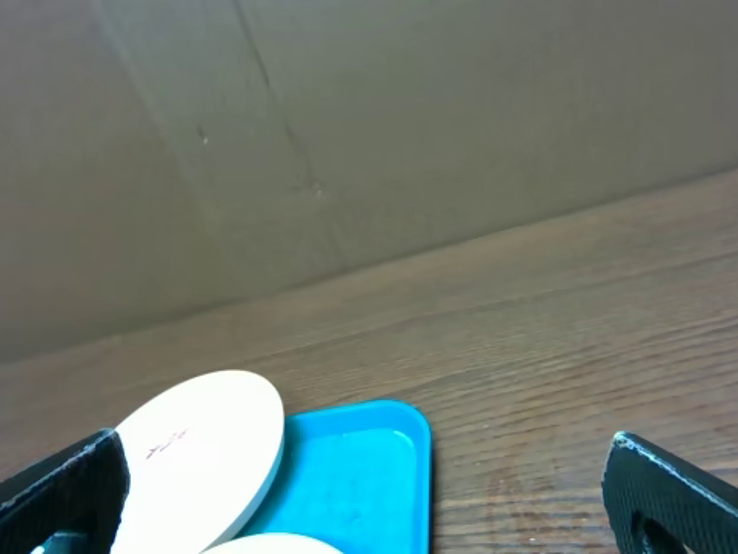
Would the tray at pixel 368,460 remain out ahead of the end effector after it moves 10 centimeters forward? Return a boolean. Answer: True
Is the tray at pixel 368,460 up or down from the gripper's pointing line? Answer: Down
